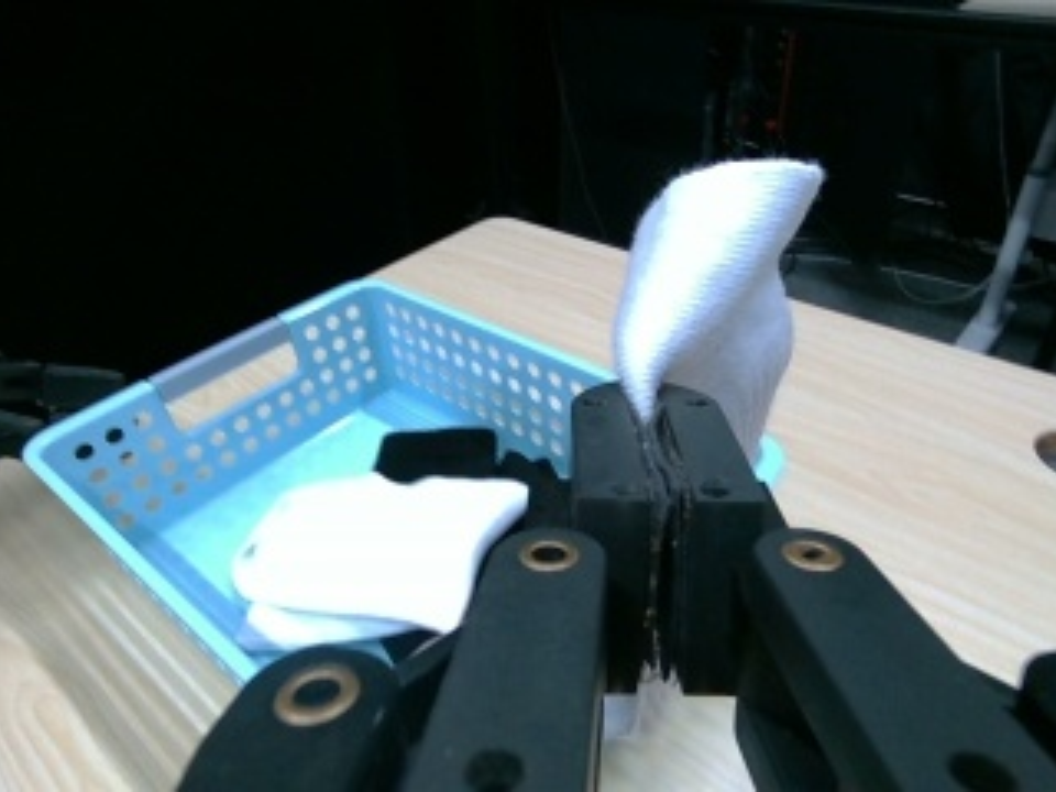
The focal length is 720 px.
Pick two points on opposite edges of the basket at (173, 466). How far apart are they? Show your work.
True size ≈ 21.0 cm
Opposite edges: (126, 567), (497, 327)
Apparent size = √((497 - 126)² + (567 - 327)²) = 442 px
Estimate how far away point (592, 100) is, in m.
1.526
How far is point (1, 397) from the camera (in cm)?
40.4
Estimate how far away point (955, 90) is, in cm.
171.5
